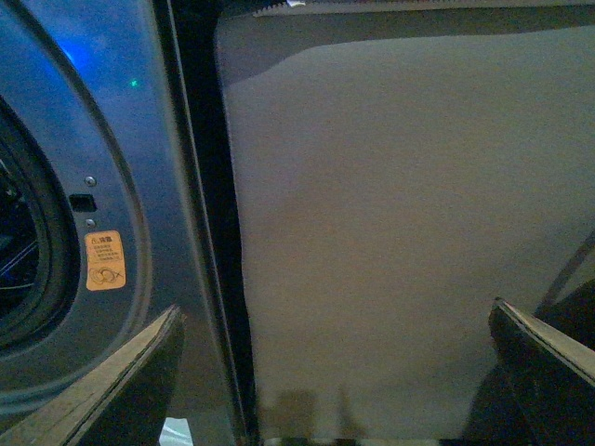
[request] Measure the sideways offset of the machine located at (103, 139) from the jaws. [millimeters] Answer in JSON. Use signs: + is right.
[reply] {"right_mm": -148}
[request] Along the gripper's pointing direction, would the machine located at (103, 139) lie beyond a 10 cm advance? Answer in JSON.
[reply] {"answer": true}
